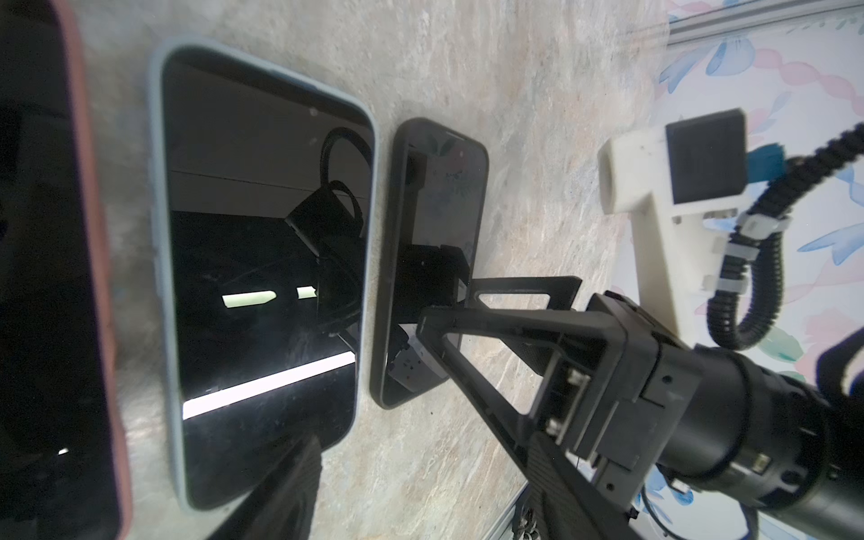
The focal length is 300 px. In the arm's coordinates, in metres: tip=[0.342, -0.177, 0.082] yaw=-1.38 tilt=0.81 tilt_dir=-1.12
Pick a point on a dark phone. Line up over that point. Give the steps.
Dark phone: pixel (268, 173)
Going straight down, the gripper lands at: (321, 370)
Error right in the image ≈ -0.013 m
Error up in the image ≈ 0.078 m
Image right, in the arm's axes = (cos(yaw), sin(yaw)) = (cos(-1.38), sin(-1.38)) = (0.190, -0.982)
Image up, in the arm's axes = (-sin(yaw), cos(yaw)) = (0.982, 0.190)
Move = error right × image right + error up × image up = -0.013 × (0.190, -0.982) + 0.078 × (0.982, 0.190) = (0.074, 0.028) m
Target = tip + move = (0.342, -0.177) + (0.074, 0.028) = (0.416, -0.149) m
Distance to move = √(0.074² + 0.028²) = 0.079 m
Already lined up (within 0.02 m)? 0.079 ≥ 0.02, so no
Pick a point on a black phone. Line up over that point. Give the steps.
Black phone: pixel (439, 167)
Going straight down, the gripper lands at: (321, 370)
Error right in the image ≈ 0.077 m
Error up in the image ≈ 0.083 m
Image right, in the arm's axes = (cos(yaw), sin(yaw)) = (cos(-1.38), sin(-1.38)) = (0.190, -0.982)
Image up, in the arm's axes = (-sin(yaw), cos(yaw)) = (0.982, 0.190)
Move = error right × image right + error up × image up = 0.077 × (0.190, -0.982) + 0.083 × (0.982, 0.190) = (0.096, -0.060) m
Target = tip + move = (0.342, -0.177) + (0.096, -0.060) = (0.438, -0.237) m
Distance to move = √(0.096² + (-0.060)²) = 0.113 m
Already lined up (within 0.02 m)? 0.113 ≥ 0.02, so no
